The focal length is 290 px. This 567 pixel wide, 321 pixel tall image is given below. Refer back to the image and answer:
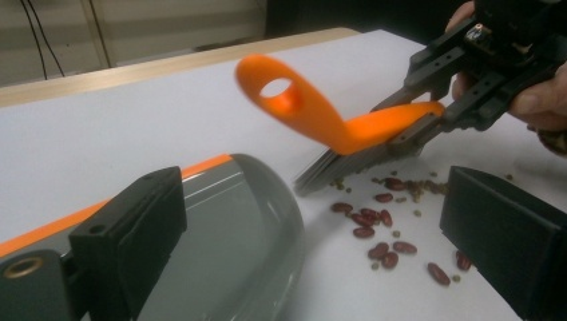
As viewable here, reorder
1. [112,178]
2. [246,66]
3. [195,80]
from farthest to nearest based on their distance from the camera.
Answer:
[195,80] → [112,178] → [246,66]

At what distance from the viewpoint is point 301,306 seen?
0.170 m

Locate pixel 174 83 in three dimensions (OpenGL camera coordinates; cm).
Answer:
(-13.5, 9.6, -36.1)

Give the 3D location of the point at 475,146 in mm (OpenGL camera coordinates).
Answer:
(217, 15, -323)

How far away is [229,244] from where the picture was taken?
19.5 cm

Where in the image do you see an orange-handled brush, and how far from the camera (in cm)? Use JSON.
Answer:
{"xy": [314, 113], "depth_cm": 14.9}

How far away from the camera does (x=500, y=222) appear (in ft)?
0.225

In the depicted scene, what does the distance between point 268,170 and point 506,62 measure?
0.180 metres

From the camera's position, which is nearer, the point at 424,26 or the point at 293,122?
the point at 293,122

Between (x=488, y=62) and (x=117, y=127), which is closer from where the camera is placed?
(x=488, y=62)

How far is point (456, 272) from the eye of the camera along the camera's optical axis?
0.198m

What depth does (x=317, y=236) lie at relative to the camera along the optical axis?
0.687ft

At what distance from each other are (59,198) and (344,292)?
21.1 cm

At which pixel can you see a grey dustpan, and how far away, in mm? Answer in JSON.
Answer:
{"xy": [229, 228], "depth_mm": 205}

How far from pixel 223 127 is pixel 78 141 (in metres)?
0.132

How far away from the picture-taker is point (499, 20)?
0.184 m

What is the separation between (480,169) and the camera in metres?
0.291

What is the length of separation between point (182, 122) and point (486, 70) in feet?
0.882

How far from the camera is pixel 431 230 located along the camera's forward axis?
0.224 meters
